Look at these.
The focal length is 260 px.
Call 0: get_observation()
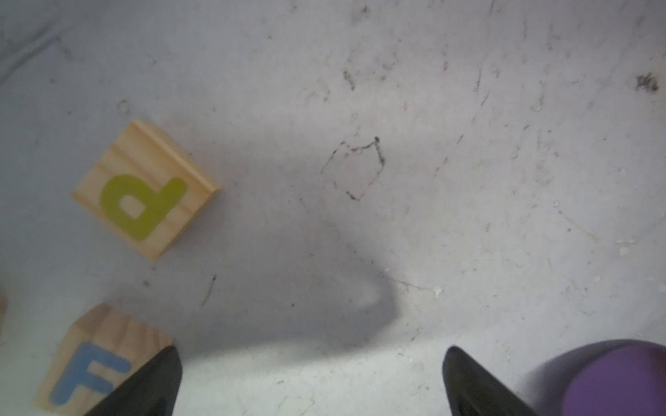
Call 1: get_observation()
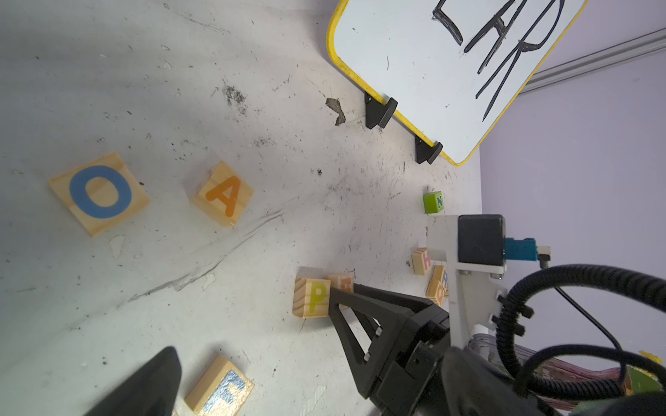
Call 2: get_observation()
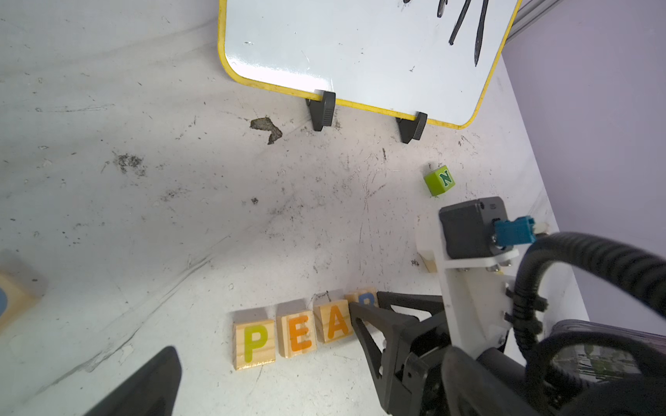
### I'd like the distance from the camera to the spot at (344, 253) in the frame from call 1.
The depth is 28 cm.

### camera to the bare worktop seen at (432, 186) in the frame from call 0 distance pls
Looks like 11 cm.

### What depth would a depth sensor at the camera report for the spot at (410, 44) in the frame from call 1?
Roughly 29 cm from the viewpoint.

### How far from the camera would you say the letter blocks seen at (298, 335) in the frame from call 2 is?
The depth is 21 cm.

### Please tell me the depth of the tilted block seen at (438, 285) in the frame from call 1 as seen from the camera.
Depth: 42 cm.

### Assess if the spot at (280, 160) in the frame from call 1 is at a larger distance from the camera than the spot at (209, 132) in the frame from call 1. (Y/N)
Y

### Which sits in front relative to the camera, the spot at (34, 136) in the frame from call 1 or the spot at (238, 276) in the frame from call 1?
It's the spot at (34, 136) in the frame from call 1.

